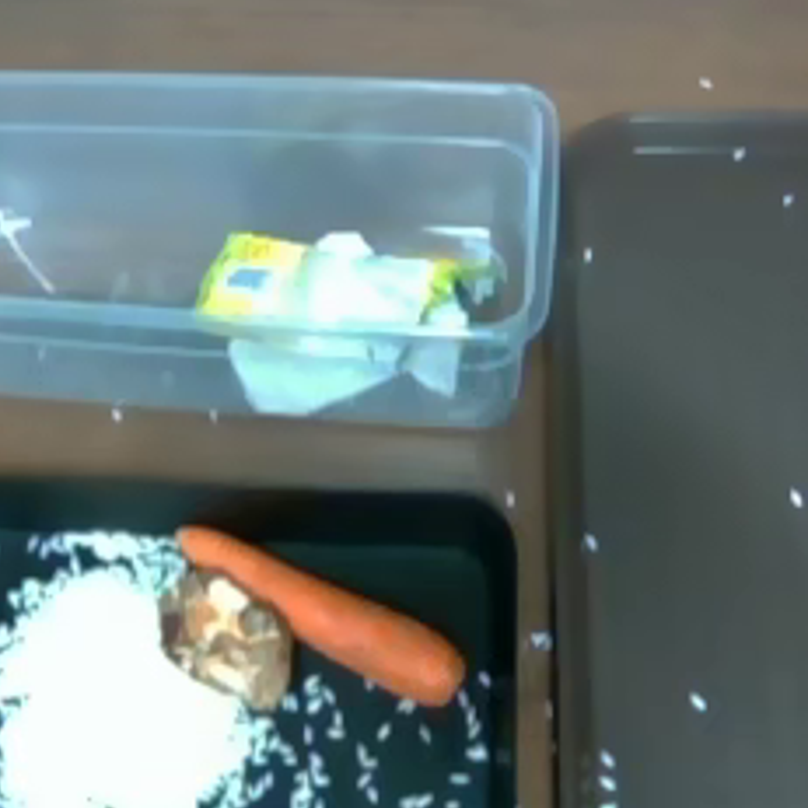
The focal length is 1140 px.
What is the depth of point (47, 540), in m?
0.518
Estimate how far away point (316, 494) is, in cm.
50.2
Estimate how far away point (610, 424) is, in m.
0.514
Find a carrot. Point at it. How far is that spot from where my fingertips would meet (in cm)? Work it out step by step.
Where the fingertips would meet: pixel (304, 731), depth ~ 9.5 cm
Carrot: pixel (351, 627), depth ~ 45.6 cm
Forward = object depth - fingertip depth = 45.6 - 9.5 = 36.1 cm
Right of the fingertips ~ 1.5 cm
Down from the fingertips ~ 8.6 cm
Total distance = sqrt(forward**2 + right**2 + down**2) = sqrt(36.1**2 + 1.5**2 + 8.6**2) = 37.1 cm
